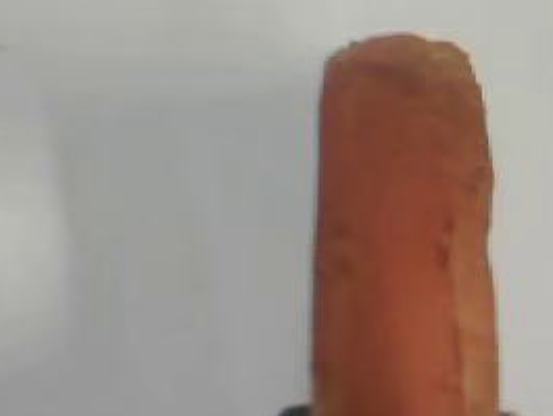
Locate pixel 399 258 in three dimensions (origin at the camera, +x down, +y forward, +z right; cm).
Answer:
(0.4, 9.1, 1.1)

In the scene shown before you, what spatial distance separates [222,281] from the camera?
25.1 cm

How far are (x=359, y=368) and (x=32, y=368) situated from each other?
163 millimetres

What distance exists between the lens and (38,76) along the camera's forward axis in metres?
0.240

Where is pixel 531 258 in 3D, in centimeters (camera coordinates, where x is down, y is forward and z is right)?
(1.4, 27.6, 7.0)

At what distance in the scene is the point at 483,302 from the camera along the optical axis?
9.2 cm

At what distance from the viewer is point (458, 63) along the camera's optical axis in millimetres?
105

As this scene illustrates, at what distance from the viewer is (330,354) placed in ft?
0.303

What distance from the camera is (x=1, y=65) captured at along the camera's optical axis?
0.237m

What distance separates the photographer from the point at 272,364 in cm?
25.5

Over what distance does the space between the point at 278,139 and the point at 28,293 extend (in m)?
0.068

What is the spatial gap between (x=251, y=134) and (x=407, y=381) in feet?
0.555

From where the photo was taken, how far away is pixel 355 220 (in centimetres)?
9.5

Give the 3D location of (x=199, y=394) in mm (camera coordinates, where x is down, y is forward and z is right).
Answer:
(45, 249, -18)

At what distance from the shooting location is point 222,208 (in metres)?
0.251
